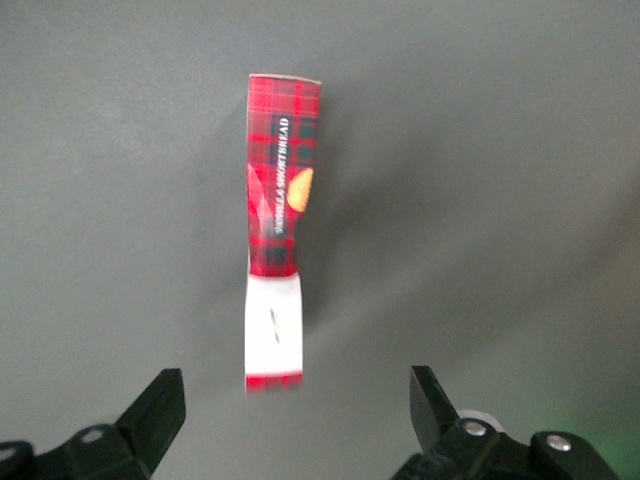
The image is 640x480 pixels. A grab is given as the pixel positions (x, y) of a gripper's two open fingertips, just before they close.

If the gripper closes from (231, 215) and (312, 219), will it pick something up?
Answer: Yes

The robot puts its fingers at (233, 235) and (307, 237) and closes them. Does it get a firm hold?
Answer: Yes

